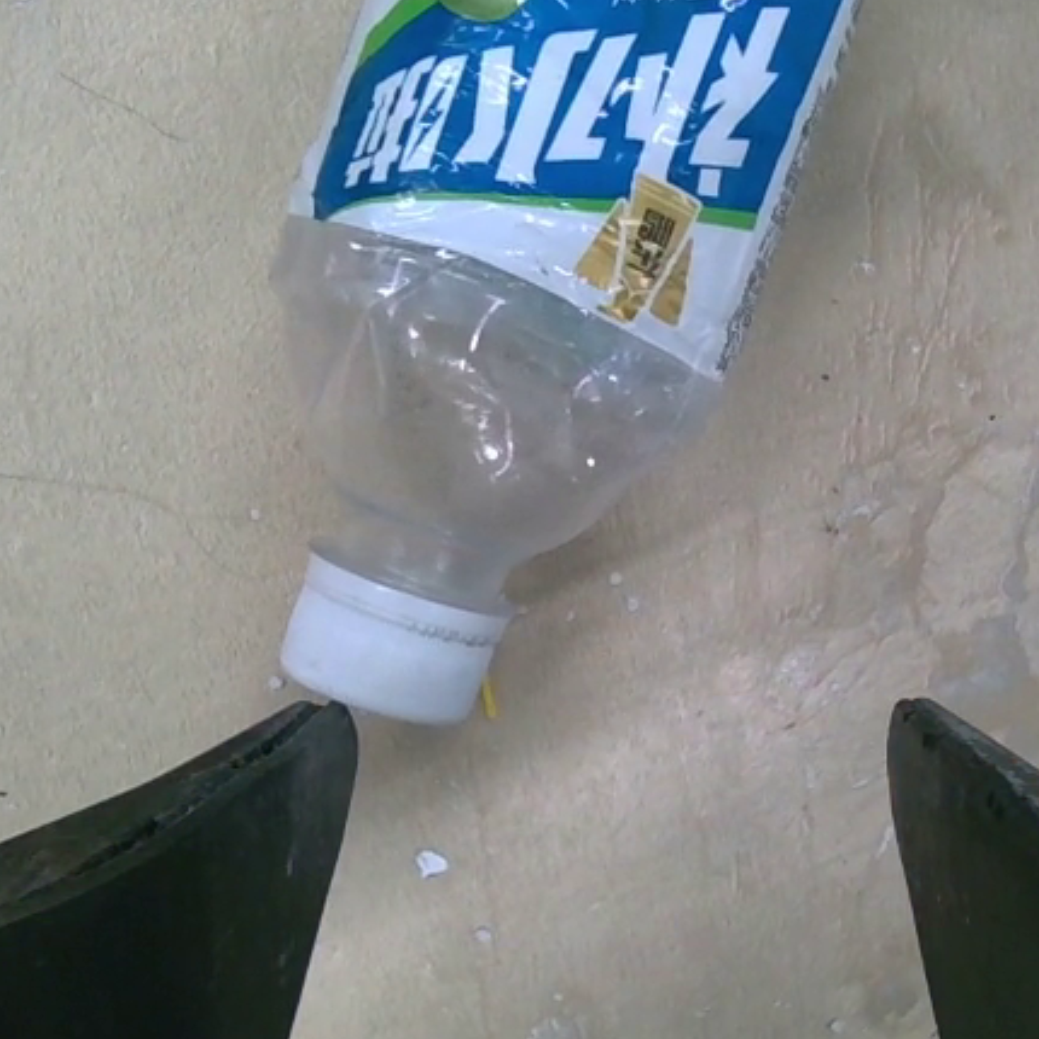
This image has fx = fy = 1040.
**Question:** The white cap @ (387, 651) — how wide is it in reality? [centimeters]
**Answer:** 1.7 centimeters

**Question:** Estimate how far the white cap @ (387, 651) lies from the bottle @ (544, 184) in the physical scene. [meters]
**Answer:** 0.065 meters

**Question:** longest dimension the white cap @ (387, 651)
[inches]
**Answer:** 1.1 inches

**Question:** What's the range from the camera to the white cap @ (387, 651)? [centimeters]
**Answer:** 14.2 centimeters

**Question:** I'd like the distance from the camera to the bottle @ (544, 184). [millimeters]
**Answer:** 127 millimeters

